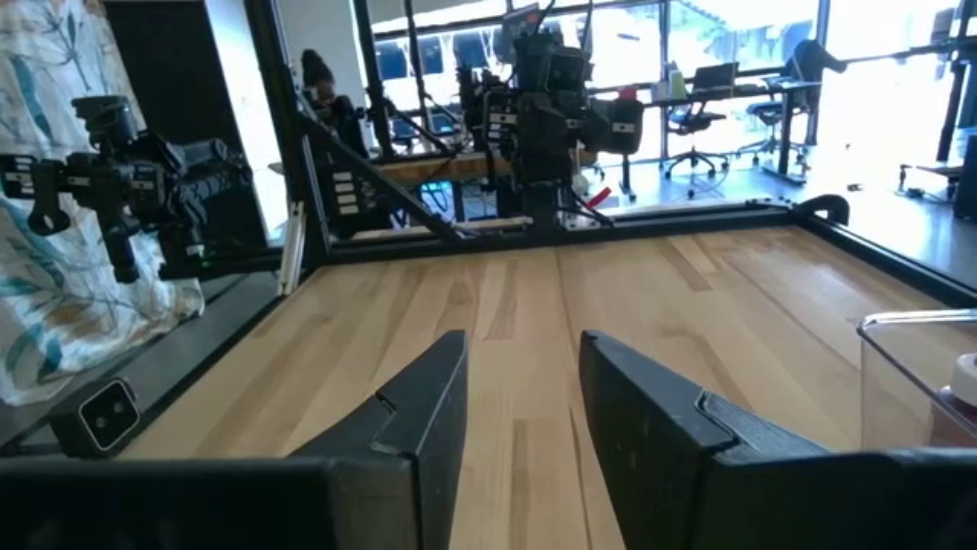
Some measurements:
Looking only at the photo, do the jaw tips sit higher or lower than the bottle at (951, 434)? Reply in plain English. The jaw tips are higher in the photo.
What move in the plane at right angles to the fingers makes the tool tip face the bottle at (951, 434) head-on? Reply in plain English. Go 202 millimeters right and 92 millimeters down.
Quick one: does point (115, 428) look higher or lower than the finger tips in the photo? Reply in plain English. Point (115, 428) is lower in the photo.
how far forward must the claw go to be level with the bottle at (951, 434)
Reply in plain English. Approximately 90 millimeters.
